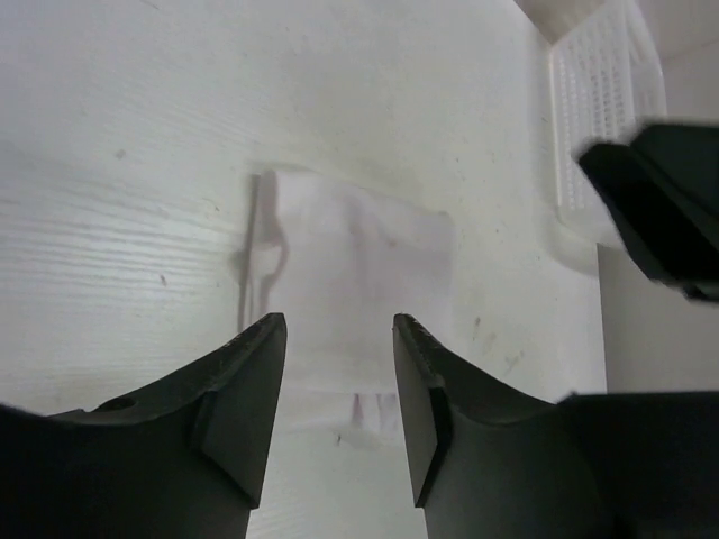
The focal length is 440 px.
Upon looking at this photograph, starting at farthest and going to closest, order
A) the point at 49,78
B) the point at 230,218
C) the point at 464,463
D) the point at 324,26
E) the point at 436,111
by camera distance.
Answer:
the point at 436,111, the point at 324,26, the point at 230,218, the point at 49,78, the point at 464,463

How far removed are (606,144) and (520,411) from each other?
0.185 metres

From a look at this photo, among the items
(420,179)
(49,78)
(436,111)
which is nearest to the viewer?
(49,78)

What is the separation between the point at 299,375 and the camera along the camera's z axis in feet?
0.894

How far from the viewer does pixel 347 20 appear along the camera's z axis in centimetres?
33.7

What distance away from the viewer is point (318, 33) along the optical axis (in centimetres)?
31.4

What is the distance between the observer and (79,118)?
201mm

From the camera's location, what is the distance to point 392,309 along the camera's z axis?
339mm

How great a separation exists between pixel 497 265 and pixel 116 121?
374 millimetres

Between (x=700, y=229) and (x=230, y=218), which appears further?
(x=230, y=218)

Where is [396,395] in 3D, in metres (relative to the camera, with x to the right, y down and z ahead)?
(0.034, 0.091, 0.332)

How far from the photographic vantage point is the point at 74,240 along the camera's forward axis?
0.640ft

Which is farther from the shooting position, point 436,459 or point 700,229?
point 700,229

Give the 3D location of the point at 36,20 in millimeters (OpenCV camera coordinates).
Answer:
(-140, -113, 193)

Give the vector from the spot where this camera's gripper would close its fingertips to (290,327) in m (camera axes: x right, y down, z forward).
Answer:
(-0.033, 0.015, 0.121)

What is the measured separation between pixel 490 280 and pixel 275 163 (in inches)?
10.59

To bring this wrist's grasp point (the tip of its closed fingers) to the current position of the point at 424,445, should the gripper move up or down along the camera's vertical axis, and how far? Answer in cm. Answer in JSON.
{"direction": "down", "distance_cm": 2.0}

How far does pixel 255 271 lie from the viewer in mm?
258

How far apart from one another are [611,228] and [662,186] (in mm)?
448

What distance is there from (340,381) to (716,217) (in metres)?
0.217

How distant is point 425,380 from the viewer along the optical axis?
0.297 feet

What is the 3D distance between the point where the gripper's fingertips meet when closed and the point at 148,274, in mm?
117

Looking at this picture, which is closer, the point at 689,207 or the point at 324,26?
the point at 689,207

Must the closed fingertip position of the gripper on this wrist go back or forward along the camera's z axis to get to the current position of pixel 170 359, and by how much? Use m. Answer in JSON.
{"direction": "forward", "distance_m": 0.069}

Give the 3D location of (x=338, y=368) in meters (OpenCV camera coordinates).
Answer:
(-0.008, 0.063, 0.295)

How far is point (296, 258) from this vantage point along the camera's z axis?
0.912ft

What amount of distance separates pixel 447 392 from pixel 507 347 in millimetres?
412
